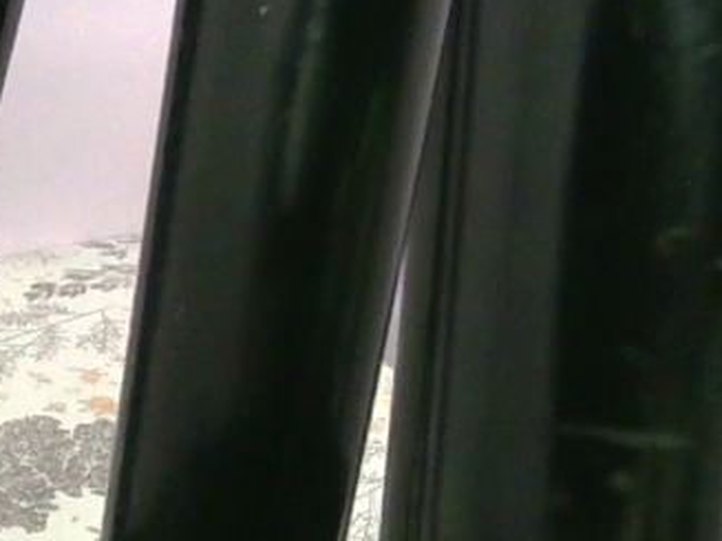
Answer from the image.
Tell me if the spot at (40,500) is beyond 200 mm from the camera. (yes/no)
Yes
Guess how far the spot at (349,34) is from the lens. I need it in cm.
Roughly 6.6 cm
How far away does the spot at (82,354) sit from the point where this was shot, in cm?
Roughly 53.6 cm
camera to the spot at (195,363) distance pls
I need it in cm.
Roughly 6.6 cm
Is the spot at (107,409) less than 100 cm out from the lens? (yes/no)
Yes
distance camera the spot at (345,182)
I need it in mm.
Roughly 67 mm
